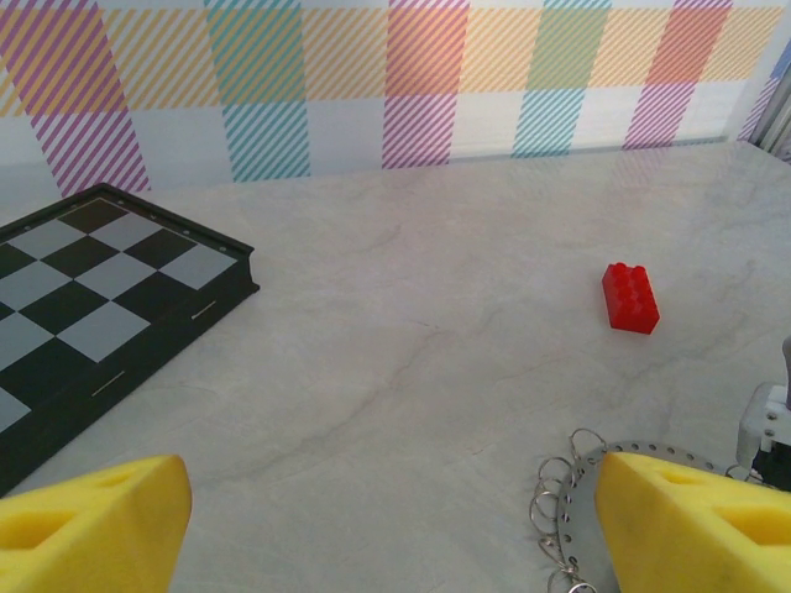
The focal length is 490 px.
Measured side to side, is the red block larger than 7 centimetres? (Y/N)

N

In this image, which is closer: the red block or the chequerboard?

The chequerboard

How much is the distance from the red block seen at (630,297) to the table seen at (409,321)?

18.1 centimetres

